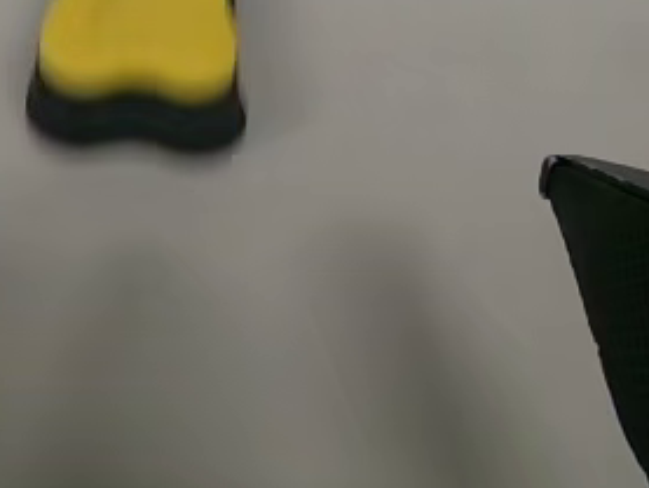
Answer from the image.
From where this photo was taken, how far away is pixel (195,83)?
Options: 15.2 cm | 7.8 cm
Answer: 15.2 cm
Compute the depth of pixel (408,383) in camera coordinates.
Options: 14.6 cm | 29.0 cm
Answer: 14.6 cm
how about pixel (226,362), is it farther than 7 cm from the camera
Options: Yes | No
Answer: Yes
